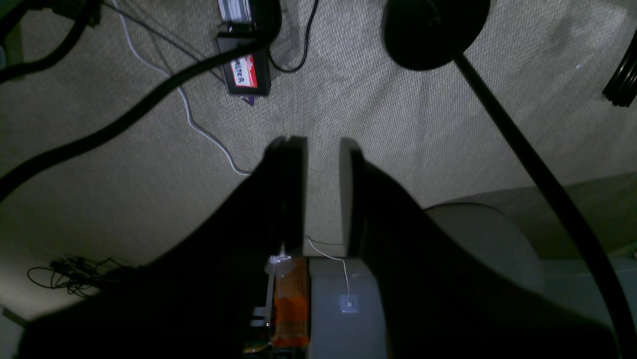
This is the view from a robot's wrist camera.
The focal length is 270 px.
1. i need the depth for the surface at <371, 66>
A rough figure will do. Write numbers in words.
Fifty-five centimetres.
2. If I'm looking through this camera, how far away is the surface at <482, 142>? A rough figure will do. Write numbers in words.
Seventy centimetres.
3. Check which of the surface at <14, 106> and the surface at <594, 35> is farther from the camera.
The surface at <14, 106>.
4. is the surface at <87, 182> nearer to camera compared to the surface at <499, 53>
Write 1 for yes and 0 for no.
0
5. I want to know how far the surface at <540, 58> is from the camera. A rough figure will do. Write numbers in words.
Fifty-one centimetres.
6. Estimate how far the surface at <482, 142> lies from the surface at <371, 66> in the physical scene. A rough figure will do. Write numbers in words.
Thirty-seven centimetres.
